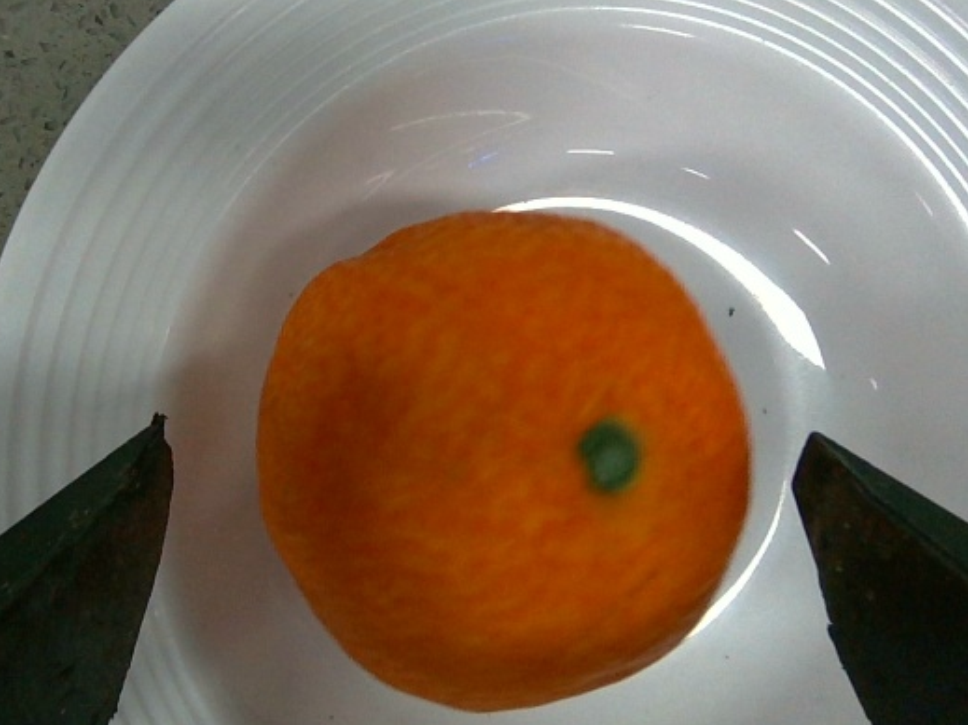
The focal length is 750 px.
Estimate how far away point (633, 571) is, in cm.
8.4
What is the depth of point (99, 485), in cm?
8.5
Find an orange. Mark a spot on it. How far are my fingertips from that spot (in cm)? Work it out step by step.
Where the fingertips would meet: at (483, 457), depth ≈ 10.2 cm
Orange: at (500, 457), depth ≈ 8.3 cm
Forward = object depth − fingertip depth = 8.3 − 10.2 = -1.9 cm
Right of the fingertips ≈ 0.0 cm
Down from the fingertips ≈ -0.3 cm
Total distance = √(forward² + right² + down²) = √((-1.9)² + 0.0² + (-0.3)²) = 1.9 cm
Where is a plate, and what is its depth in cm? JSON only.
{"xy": [370, 107], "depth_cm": 13.3}
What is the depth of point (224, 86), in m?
0.126
